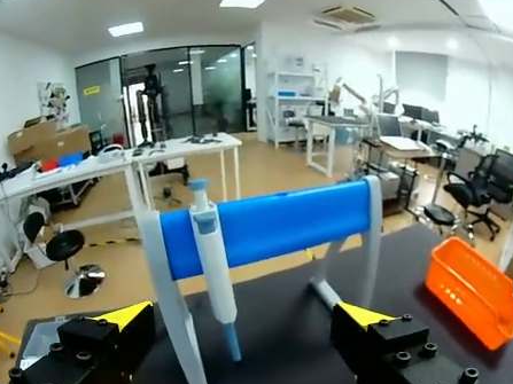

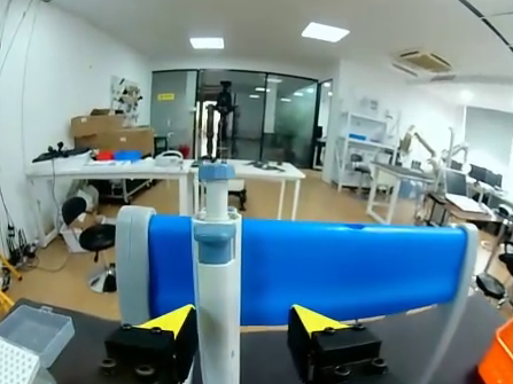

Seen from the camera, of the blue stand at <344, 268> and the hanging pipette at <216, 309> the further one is the blue stand.
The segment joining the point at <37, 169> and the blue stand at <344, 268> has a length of 225.8 cm.
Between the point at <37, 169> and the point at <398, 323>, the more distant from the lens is the point at <37, 169>.
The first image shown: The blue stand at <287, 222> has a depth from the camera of 26.6 cm.
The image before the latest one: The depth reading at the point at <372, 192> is 30.3 cm.
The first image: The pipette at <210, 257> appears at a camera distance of 20.7 cm.
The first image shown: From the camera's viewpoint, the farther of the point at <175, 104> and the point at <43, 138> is the point at <175, 104>.
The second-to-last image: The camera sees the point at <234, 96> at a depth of 562.4 cm.
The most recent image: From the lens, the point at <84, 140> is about 242.2 cm away.
